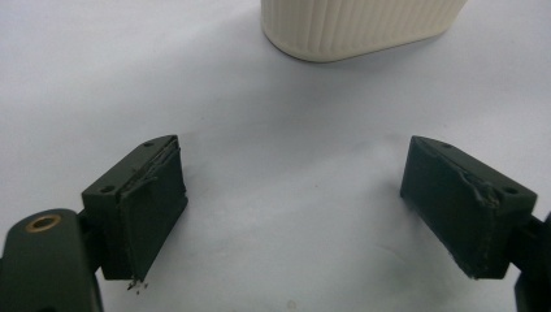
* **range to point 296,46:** 4.8 in
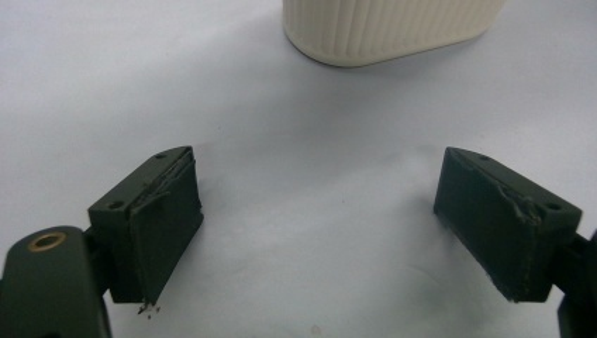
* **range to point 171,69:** 5.0 in
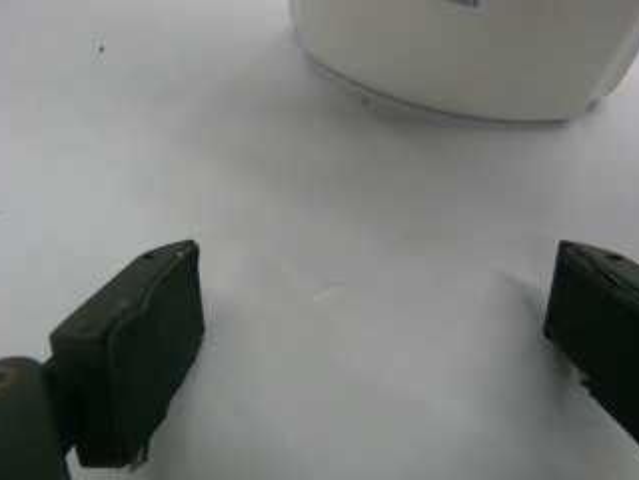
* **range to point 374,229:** 4.4 in
